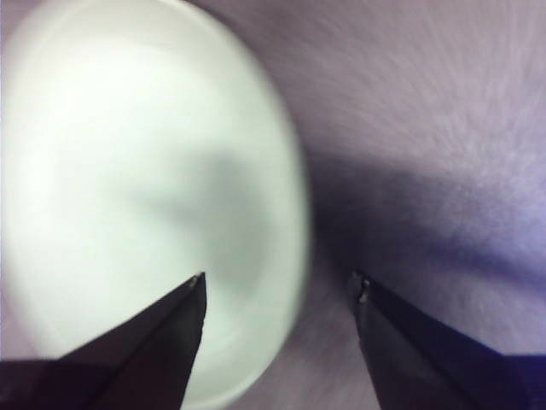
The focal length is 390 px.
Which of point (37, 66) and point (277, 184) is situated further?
point (37, 66)

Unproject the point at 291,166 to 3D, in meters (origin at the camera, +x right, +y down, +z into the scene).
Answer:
(0.005, -0.017, 0.164)

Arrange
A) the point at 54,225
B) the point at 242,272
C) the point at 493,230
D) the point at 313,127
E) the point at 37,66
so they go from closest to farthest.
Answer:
the point at 493,230 < the point at 313,127 < the point at 242,272 < the point at 37,66 < the point at 54,225

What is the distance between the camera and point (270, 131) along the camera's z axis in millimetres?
163

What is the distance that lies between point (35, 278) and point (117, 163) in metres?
0.105

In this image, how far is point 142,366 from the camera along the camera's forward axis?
0.062 meters

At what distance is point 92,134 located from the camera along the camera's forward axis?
211 mm

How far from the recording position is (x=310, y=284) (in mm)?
175

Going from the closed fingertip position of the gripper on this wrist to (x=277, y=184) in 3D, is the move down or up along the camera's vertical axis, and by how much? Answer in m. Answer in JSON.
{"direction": "up", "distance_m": 0.036}

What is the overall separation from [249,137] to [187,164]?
37mm

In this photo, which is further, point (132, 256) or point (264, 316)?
point (132, 256)

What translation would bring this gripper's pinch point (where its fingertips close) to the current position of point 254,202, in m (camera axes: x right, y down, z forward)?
(-0.011, -0.028, 0.041)

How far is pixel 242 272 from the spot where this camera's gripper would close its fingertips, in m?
0.054

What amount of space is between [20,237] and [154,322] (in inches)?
8.12

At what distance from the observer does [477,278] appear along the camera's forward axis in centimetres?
14.2

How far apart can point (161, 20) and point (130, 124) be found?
0.053 meters

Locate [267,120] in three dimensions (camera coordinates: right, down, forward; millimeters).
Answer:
(-5, -36, 163)

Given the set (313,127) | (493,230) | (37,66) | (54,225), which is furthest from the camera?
(54,225)

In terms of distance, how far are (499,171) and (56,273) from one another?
0.800ft

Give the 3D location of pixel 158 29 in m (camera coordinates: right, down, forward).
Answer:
(-0.055, -0.080, 0.176)

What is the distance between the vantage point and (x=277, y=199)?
16.8 cm

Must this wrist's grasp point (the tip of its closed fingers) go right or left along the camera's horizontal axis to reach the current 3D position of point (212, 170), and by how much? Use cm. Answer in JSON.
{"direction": "left", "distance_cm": 3.1}

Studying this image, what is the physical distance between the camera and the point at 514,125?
130 mm

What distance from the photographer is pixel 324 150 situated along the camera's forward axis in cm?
16.2

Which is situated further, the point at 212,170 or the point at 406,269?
the point at 212,170

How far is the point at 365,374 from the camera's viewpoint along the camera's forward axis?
0.087 metres

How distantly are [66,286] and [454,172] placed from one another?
0.226 metres
